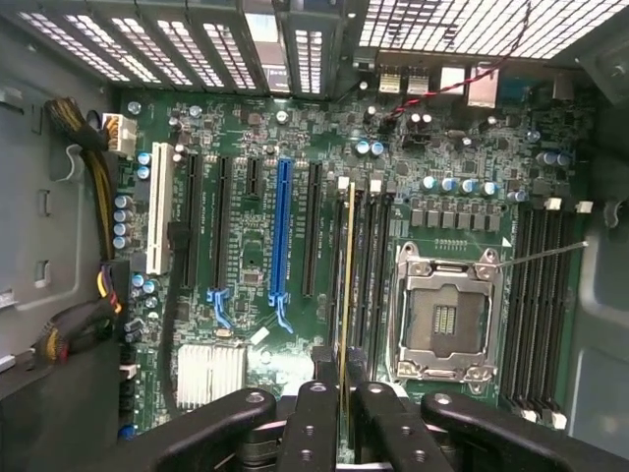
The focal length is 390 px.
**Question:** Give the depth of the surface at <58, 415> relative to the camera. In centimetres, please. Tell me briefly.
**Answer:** Around 19.2 cm.

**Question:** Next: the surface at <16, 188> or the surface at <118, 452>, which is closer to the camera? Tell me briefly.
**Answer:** The surface at <118, 452>, I think.

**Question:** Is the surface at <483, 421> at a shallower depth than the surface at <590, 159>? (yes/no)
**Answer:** yes

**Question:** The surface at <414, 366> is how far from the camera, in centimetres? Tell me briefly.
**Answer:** 26.8 cm, roughly.

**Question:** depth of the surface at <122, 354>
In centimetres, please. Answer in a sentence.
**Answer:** I'd say 26.6 cm.

